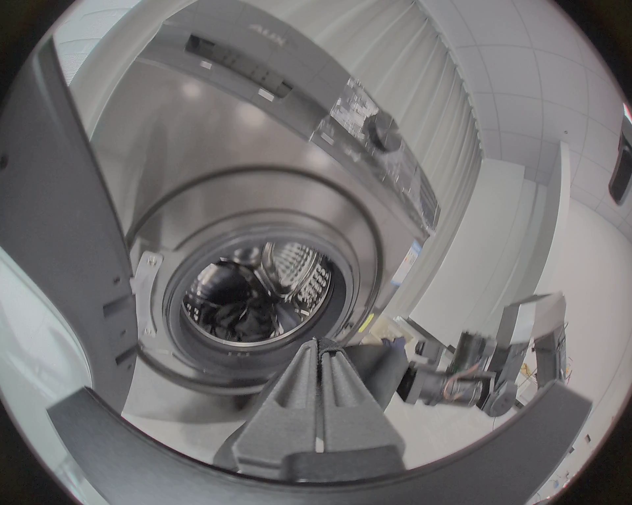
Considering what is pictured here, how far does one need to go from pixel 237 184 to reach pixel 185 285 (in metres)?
0.131

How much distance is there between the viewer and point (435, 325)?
1.822 metres

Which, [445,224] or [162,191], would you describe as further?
[445,224]

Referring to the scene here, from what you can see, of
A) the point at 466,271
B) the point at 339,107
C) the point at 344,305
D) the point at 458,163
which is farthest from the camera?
the point at 466,271

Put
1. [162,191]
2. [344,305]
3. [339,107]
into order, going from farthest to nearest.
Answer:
1. [344,305]
2. [339,107]
3. [162,191]

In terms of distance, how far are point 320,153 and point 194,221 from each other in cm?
15.6

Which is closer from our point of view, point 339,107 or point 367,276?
point 339,107

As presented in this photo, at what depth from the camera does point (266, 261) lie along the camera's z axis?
1.720 feet

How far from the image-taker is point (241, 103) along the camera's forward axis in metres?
0.119

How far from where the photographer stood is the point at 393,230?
0.298 meters

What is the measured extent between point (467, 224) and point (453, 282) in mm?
827

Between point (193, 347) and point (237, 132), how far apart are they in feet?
1.016

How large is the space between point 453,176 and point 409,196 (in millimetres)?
1748

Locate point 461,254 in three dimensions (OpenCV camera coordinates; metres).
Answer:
(1.908, 0.036, 1.807)

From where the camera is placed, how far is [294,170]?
175 mm

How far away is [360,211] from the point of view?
25.1 centimetres

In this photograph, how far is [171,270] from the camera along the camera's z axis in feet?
0.513

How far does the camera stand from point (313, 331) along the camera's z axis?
0.377 metres

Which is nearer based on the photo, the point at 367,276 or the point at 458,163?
the point at 367,276

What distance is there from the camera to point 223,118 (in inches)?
4.68

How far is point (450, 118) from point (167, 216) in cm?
196.1

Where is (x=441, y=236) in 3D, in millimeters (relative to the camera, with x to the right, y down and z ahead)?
(1436, -178, 1659)

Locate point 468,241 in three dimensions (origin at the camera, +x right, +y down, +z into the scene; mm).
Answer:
(2029, -138, 1783)
